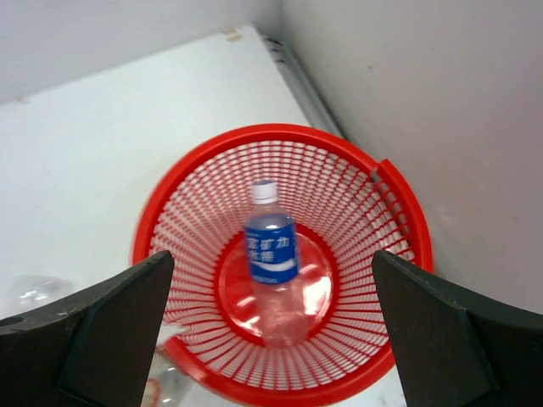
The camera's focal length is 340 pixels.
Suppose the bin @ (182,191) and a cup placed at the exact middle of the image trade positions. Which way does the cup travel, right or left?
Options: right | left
left
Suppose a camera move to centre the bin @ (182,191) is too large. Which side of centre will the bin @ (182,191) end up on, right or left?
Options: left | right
right
